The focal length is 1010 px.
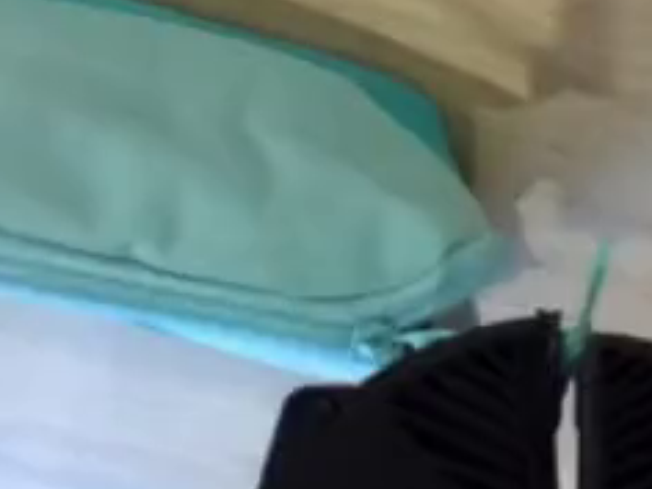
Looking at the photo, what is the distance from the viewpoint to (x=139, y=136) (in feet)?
0.741

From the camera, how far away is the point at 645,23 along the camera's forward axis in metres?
0.243

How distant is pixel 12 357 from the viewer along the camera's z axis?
36.7 centimetres

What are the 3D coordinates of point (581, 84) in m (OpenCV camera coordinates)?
(0.066, -0.042, 0.256)

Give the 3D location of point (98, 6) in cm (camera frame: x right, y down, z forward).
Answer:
(-5.1, -5.5, 25.2)

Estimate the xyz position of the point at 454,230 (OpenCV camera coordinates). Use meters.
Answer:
(0.029, -0.003, 0.229)

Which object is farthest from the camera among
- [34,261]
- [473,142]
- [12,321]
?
[12,321]

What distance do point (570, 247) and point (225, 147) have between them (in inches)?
4.27

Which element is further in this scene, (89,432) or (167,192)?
(89,432)

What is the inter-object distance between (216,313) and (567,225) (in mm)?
110

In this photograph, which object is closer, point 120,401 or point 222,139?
point 222,139

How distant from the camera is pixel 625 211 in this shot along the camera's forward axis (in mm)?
272

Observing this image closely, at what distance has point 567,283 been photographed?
0.950 feet

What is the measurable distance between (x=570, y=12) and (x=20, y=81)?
0.126m

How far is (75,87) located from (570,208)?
0.129 metres

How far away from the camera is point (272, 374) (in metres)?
0.340

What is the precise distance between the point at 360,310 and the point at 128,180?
0.054 meters

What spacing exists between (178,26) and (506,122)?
0.279 feet

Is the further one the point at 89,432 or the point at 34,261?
the point at 89,432

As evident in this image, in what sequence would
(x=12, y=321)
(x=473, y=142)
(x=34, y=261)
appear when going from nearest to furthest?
1. (x=34, y=261)
2. (x=473, y=142)
3. (x=12, y=321)

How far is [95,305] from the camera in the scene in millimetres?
219

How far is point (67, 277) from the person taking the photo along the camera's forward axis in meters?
0.218

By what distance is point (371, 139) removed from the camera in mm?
236
